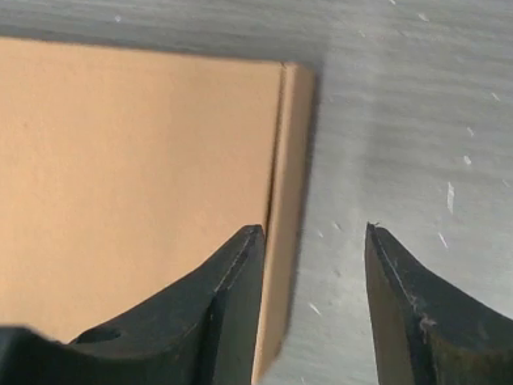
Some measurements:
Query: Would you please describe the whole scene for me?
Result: A plain brown item that looks like a cardboard box lies on a grey surface scattered with pale marks, and it runs out of view on the left. Two dark gripper fingers reach in from the bottom, with one edge of the brown item between them.
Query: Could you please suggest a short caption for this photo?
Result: Gripper above a brown box
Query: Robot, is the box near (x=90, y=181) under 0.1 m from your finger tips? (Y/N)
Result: N
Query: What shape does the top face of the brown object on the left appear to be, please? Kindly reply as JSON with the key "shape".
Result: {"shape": "rectangular"}
